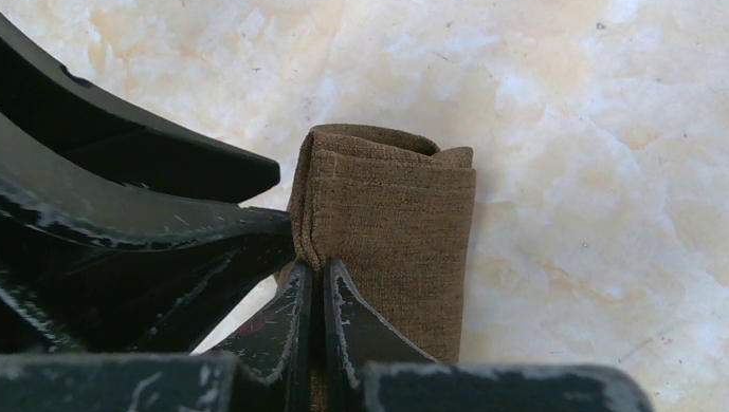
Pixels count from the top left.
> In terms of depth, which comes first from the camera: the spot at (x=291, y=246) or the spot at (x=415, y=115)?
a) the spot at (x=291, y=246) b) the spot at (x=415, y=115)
a) the spot at (x=291, y=246)
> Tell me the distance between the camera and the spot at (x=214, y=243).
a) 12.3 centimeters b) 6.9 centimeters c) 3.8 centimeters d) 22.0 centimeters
a) 12.3 centimeters
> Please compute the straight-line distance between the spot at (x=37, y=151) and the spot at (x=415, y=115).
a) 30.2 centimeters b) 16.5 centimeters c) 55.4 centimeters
b) 16.5 centimeters
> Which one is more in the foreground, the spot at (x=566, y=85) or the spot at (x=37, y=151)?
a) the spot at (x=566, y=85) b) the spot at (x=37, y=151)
b) the spot at (x=37, y=151)
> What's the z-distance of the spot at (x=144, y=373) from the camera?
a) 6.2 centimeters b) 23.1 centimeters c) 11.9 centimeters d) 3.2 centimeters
d) 3.2 centimeters
